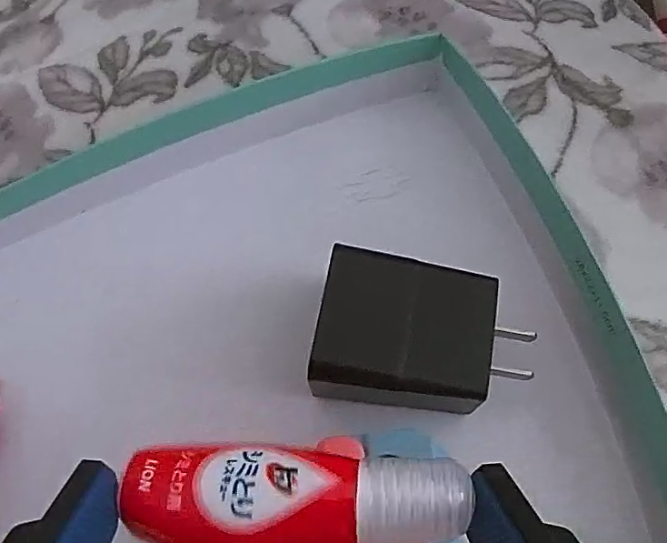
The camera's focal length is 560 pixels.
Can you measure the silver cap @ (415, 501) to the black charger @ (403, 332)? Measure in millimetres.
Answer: 59 millimetres
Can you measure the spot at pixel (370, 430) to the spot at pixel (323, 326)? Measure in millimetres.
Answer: 40 millimetres
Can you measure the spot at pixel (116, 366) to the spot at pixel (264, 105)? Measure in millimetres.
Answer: 112 millimetres
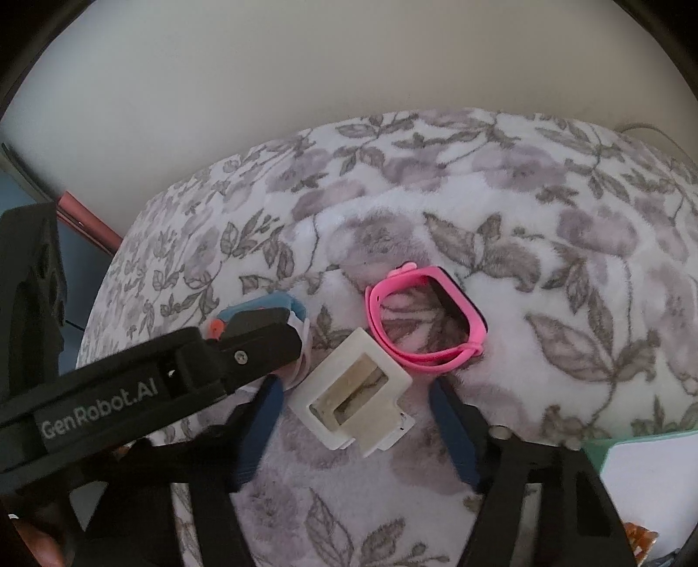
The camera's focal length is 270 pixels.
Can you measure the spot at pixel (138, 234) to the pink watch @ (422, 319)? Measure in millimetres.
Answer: 616 millimetres
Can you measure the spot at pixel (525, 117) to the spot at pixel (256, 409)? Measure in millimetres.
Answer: 311 millimetres
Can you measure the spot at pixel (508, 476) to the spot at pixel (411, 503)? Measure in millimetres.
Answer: 73 millimetres
